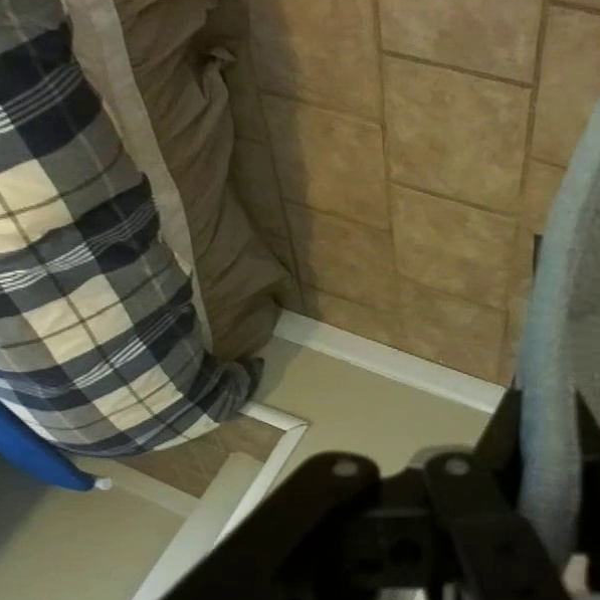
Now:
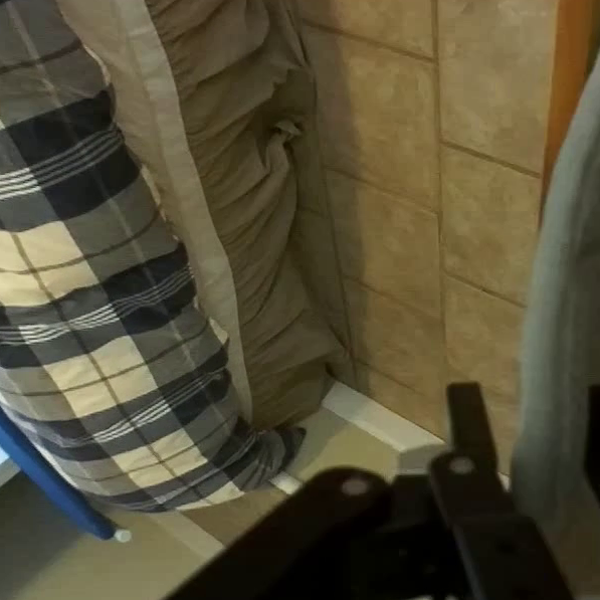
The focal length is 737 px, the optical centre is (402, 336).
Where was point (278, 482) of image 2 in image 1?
[247, 411]
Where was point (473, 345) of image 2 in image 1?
[423, 249]
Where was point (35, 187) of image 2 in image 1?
[9, 126]
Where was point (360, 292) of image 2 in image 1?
[304, 215]
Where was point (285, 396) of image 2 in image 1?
[240, 328]
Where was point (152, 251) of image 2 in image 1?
[120, 185]
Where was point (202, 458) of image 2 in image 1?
[178, 393]
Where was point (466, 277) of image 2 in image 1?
[413, 184]
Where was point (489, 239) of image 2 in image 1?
[434, 143]
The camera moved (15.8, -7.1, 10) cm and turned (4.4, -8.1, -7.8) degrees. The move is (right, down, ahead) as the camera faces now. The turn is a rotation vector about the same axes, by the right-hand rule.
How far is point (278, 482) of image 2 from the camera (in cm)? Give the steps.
Same point in image 1: (247, 411)
Lens distortion: small
Corrected for the turn = (247, 411) rotated by (-4.4, 8.1, 7.8) degrees = (340, 452)
Parallax in x = 340 - 278 = 62 px
Pixels from centre = 340 - 402 = -62 px
Depth = (focal length * move right - pixels from centre * move ahead) / parallax = (737 * 15.8 - (-62) * 10) / 62 = (11644.6 - (-620)) / 62 = 12264.6 / 62 = 197.8 cm
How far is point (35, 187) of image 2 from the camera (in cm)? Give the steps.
Same point in image 1: (9, 126)
Lens distortion: small
Corrected for the turn = (9, 126) rotated by (-4.4, 8.1, 7.8) degrees = (165, 156)
Parallax in x = 165 - 35 = 130 px
Pixels from centre = 165 - 402 = -237 px
Depth = (focal length * move right - pixels from centre * move ahead) / parallax = (737 * 15.8 - (-237) * 10) / 130 = (11644.6 - (-2370)) / 130 = 14014.6 / 130 = 107.8 cm
